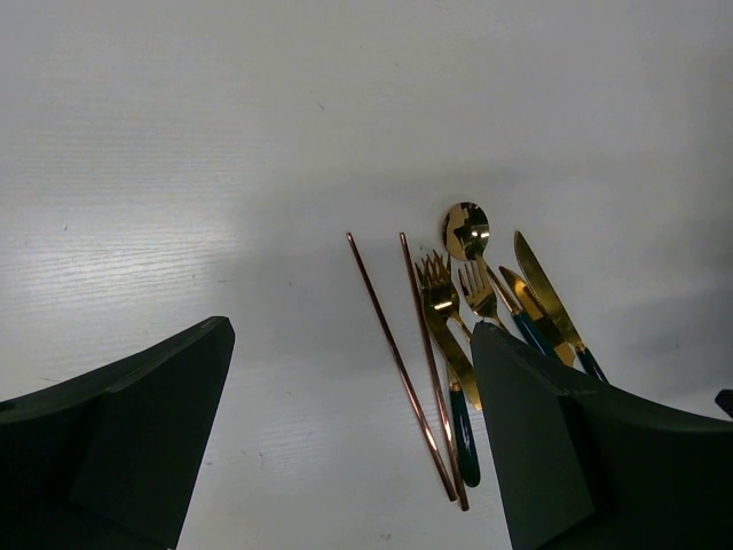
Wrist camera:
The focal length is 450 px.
### does the spot at pixel x=280, y=411 exceed 6 inches in distance from the camera
True or false?
true

### does the spot at pixel x=452, y=348 exceed 17 inches in distance from the camera
True or false?
false

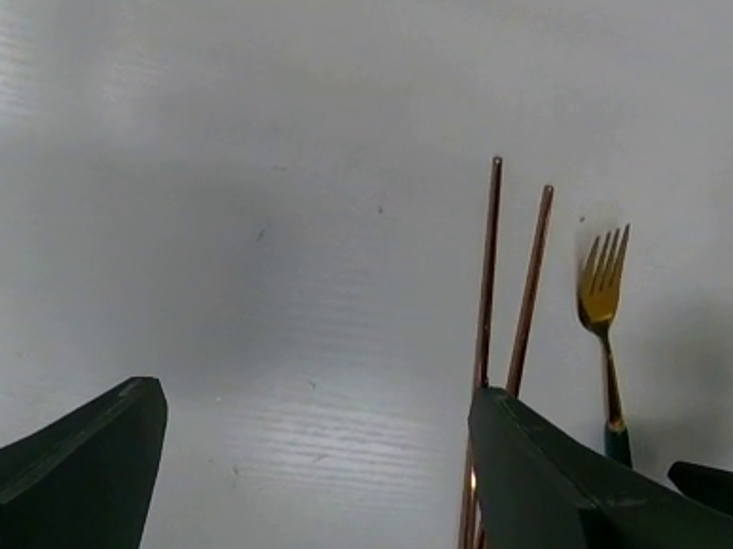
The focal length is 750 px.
### does the spot at pixel x=726, y=169 exceed 8.4 inches in distance from the camera
True or false?
true

### does the spot at pixel x=483, y=46 exceed 30 inches in distance from the camera
True or false?
false

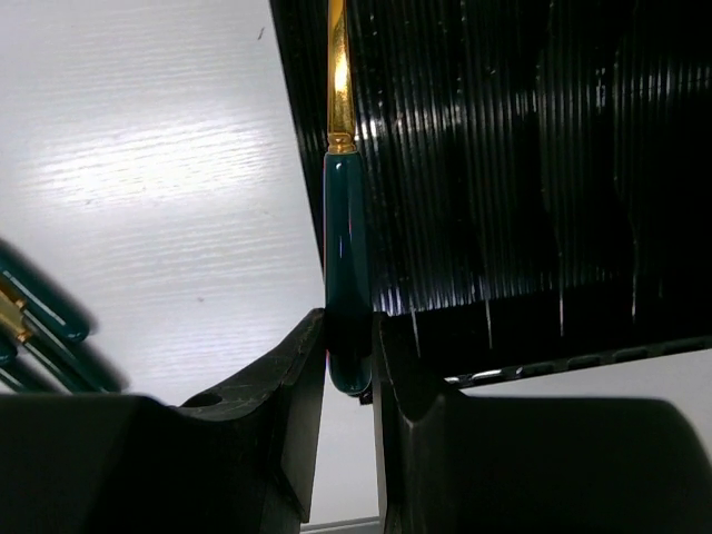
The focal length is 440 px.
### does the spot at pixel x=102, y=141 exceed 20 inches in distance from the camera
True or false?
false

### does the spot at pixel x=392, y=332 exceed 9 inches in distance from the camera
True or false?
false

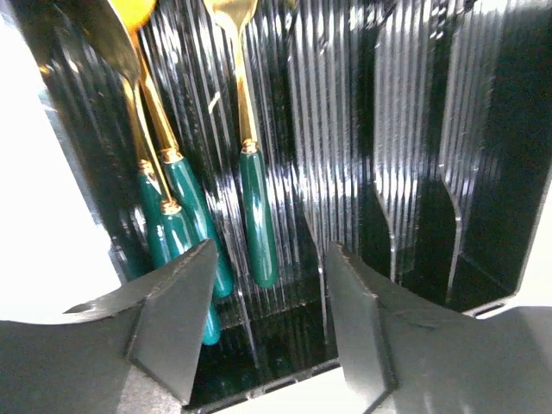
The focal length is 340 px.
### does the spot at pixel x=341, y=253 exceed 10 inches in distance from the camera
True or false?
false

### does the spot at pixel x=267, y=202 exceed 4 inches in distance from the camera
True or false?
true

